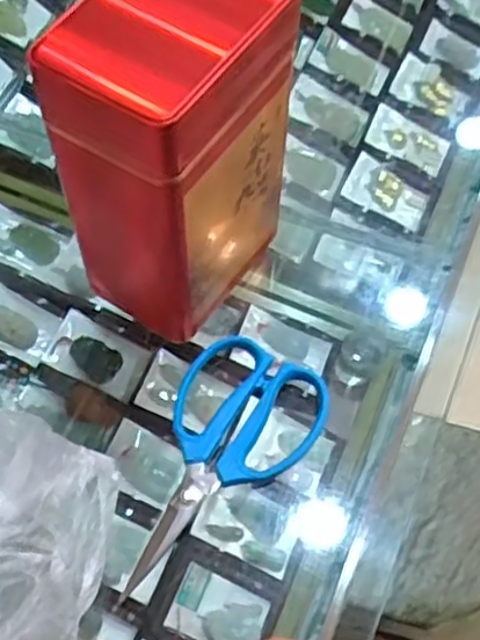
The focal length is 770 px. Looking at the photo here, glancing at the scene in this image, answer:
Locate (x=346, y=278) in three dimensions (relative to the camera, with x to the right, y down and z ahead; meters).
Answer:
(0.093, -0.035, 0.707)

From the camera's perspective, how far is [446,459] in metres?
1.08

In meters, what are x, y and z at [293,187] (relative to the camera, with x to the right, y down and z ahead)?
(0.049, -0.123, 0.747)

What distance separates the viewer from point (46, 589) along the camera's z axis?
444 millimetres

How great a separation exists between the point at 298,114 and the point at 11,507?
501 mm

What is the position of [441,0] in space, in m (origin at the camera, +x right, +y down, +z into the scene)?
(0.214, -0.341, 0.890)

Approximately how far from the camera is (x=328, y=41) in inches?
32.30

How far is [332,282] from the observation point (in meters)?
0.71

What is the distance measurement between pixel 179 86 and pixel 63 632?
0.999 ft

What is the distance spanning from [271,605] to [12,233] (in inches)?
15.30

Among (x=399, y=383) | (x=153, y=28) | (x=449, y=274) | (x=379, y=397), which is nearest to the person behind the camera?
(x=153, y=28)

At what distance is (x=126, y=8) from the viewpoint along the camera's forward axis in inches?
16.64

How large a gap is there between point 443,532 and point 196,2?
0.81 m

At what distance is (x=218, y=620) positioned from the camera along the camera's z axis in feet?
1.79

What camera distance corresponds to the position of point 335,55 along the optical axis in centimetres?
81.8

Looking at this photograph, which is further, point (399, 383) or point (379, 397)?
point (379, 397)

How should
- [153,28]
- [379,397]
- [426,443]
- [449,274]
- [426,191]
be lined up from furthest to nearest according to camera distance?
[426,443], [426,191], [379,397], [449,274], [153,28]

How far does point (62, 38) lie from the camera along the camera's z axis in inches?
16.17

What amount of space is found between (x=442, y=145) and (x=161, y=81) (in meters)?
0.48

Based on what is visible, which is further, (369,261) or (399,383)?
(369,261)

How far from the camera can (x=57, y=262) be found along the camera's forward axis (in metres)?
0.67

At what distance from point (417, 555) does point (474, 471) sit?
0.462 ft

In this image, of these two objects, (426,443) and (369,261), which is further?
(426,443)
